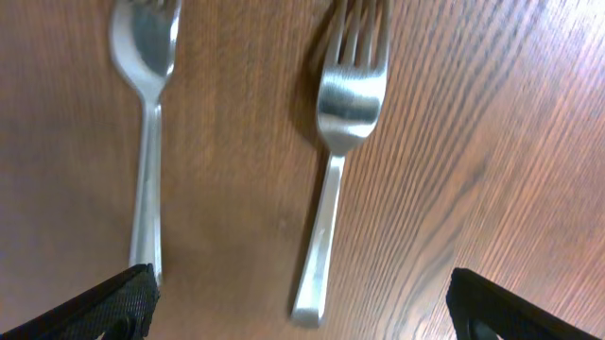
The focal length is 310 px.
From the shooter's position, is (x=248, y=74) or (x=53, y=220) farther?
(x=53, y=220)

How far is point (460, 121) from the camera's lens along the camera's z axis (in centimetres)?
14.1

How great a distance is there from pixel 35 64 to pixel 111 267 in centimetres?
12.1

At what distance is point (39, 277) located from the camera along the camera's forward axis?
0.651 feet

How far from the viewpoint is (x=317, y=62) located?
137 mm

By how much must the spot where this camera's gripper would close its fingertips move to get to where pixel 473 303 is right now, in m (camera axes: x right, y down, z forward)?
(0.046, 0.001, -0.014)

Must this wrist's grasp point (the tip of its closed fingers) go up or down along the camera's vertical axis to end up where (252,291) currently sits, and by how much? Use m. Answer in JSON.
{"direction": "down", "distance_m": 0.041}

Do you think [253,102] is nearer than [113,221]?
Yes

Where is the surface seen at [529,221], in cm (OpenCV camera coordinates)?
(11.9, 2.7, 15.7)

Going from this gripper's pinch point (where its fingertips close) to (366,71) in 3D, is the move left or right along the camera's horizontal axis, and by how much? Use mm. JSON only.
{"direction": "right", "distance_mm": 27}

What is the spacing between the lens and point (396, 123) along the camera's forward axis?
0.471 ft

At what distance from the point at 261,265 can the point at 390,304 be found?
0.081 metres

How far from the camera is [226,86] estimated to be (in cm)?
14.3

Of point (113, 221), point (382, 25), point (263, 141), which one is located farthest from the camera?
point (113, 221)

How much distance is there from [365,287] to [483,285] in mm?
111

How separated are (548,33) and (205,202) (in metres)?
0.176

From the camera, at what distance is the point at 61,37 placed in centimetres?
14.2

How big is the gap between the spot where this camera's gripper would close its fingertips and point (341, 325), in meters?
0.120

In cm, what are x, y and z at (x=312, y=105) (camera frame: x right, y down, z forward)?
(0.6, -3.0, 14.4)

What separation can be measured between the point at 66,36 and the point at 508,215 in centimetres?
23.3

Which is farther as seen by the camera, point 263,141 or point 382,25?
point 263,141

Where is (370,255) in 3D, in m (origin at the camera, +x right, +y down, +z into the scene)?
(0.039, 0.049, 0.172)

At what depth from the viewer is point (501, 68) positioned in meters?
0.131

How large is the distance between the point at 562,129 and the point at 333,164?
106mm

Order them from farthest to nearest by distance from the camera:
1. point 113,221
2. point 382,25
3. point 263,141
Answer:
point 113,221 → point 263,141 → point 382,25

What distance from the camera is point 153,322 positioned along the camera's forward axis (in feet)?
0.673

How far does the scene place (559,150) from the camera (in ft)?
0.468
